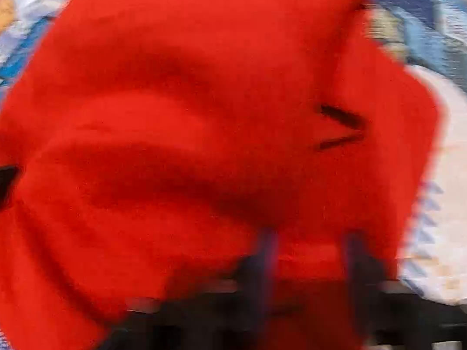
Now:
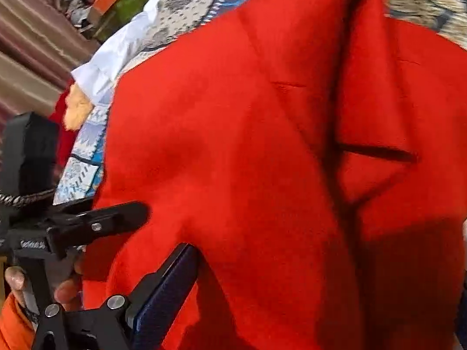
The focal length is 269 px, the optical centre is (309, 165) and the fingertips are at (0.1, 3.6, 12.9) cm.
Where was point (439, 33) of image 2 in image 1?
[376, 51]
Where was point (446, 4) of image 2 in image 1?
[388, 35]
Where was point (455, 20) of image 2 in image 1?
[392, 47]
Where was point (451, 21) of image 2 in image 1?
[387, 46]
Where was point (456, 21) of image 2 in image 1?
[392, 48]
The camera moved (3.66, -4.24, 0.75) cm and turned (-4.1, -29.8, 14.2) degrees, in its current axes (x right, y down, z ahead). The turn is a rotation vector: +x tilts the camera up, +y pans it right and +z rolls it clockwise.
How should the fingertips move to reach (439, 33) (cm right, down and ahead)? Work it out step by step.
Same point in image 1: (376, 51)
Lens distortion: too large to triangulate
Estimated depth ~ 11.9 cm
Right of the camera ~ 7.0 cm
Down from the camera ~ -7.1 cm
From the fingertips = (right, down, depth) - fingertips = (7.0, -7.1, 11.9) - (0.1, 3.6, 12.9) = (6.9, -10.7, -1.0) cm
Is that point where the fingertips would close? no
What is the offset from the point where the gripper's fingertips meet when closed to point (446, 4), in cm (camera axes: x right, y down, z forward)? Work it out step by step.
Same point in image 1: (388, 35)
Lens distortion: too large to triangulate
Estimated depth ~ 12.4 cm
Right of the camera ~ 8.3 cm
Down from the camera ~ -9.7 cm
From the fingertips = (right, down, depth) - fingertips = (8.3, -9.7, 12.4) - (0.1, 3.6, 12.9) = (8.2, -13.3, -0.5) cm
Is that point where the fingertips would close? no
